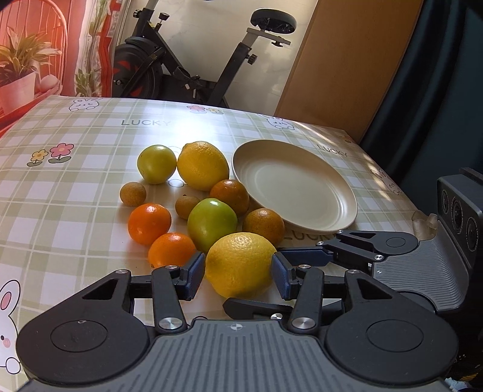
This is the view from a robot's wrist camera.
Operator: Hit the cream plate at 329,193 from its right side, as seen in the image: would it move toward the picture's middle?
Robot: Yes.
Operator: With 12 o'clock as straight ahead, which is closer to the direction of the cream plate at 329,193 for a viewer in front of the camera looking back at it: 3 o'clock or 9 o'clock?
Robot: 9 o'clock.
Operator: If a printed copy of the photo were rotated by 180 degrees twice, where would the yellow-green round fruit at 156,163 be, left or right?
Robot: Left.
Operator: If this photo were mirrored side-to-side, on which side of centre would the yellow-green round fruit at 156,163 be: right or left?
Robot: Right.
